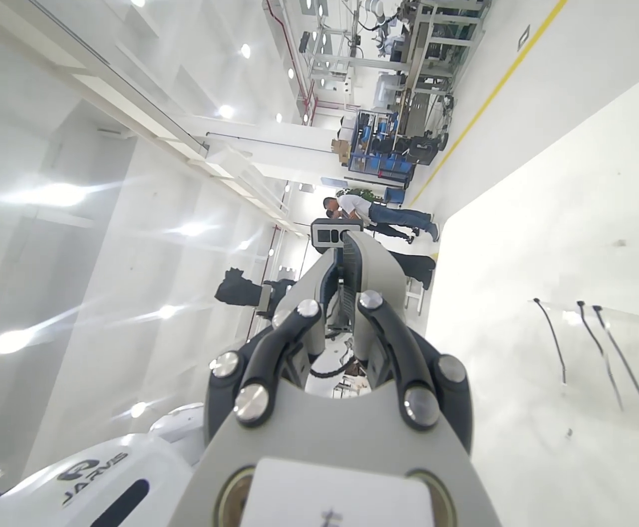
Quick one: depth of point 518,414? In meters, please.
0.30 meters
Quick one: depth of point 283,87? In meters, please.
4.89 meters
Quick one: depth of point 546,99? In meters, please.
1.35 meters
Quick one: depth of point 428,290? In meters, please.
2.76 meters
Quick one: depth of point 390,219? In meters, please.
2.87 meters
